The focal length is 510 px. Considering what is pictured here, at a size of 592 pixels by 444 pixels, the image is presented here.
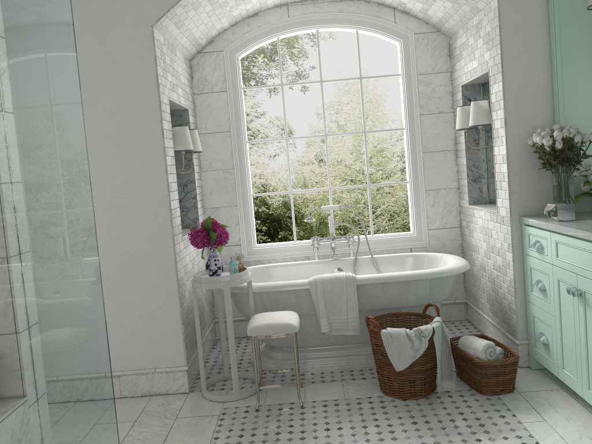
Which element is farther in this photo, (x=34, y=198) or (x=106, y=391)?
(x=106, y=391)

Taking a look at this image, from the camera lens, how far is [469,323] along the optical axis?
4949mm

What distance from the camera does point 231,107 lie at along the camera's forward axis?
4.95 m

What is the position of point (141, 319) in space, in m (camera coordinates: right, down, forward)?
(-1.16, 0.90, 3.87)

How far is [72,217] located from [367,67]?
8374 millimetres

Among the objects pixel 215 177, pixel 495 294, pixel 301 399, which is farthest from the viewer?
pixel 215 177

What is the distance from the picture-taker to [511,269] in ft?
12.5

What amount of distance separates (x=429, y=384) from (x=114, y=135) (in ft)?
9.40

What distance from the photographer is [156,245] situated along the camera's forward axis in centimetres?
383

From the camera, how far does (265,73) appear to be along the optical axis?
996cm

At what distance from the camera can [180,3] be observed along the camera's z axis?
12.3ft

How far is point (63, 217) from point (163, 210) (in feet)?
5.05

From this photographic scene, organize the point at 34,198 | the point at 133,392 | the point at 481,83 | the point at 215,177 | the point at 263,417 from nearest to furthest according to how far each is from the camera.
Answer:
1. the point at 34,198
2. the point at 263,417
3. the point at 133,392
4. the point at 481,83
5. the point at 215,177

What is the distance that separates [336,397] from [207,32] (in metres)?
3.28

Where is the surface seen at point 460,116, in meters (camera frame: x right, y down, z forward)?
(1.43, -0.73, 4.44)

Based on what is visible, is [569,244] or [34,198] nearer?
[34,198]

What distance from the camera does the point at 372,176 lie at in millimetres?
10065

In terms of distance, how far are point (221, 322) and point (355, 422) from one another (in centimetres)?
135

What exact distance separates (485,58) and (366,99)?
6.04 m

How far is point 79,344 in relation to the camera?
2.33 m

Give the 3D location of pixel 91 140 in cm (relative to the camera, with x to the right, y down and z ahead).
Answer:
(-151, -44, 379)

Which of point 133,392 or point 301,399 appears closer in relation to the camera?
point 301,399

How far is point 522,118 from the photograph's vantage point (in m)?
3.73
